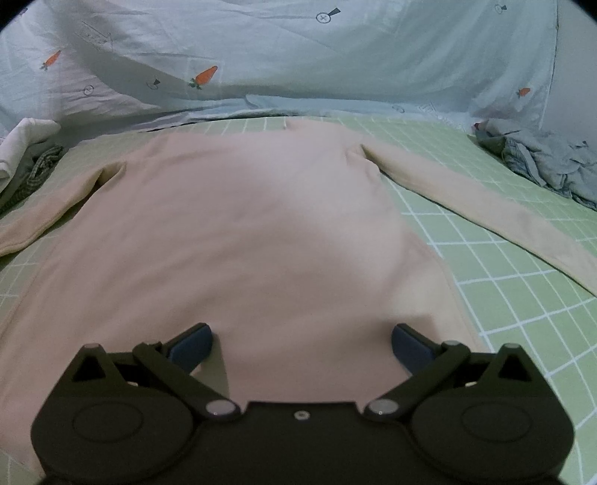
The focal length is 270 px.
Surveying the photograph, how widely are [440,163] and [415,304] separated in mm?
291

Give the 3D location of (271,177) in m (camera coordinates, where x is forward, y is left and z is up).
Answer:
(0.288, 0.034, 0.086)

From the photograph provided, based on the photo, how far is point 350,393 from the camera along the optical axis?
12.2cm

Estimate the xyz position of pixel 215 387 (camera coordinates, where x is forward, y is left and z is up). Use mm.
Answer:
(121, 44, -64)

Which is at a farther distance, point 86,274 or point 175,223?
point 175,223

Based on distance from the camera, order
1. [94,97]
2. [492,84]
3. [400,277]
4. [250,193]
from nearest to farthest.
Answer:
[400,277]
[250,193]
[94,97]
[492,84]

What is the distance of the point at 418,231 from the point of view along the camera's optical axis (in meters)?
0.228

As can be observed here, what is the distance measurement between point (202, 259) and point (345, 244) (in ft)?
0.348

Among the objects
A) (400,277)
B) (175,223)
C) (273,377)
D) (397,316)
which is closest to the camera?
(273,377)

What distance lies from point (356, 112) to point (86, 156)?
1.958 ft

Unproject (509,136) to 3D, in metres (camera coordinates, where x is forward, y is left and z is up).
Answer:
(0.409, -0.421, 0.248)

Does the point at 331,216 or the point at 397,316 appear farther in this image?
the point at 331,216

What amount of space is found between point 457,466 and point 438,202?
279 mm

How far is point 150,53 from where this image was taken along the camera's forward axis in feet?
1.261

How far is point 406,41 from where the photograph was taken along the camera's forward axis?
42.5 cm

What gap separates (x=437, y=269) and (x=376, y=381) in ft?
0.346

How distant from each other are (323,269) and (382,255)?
0.049 meters

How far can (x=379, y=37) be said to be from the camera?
0.418 metres

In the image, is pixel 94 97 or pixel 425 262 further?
pixel 94 97

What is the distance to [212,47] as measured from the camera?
15.84 inches

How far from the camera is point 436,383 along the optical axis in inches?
2.47

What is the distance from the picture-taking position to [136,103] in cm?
47.0

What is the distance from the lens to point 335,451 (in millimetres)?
43
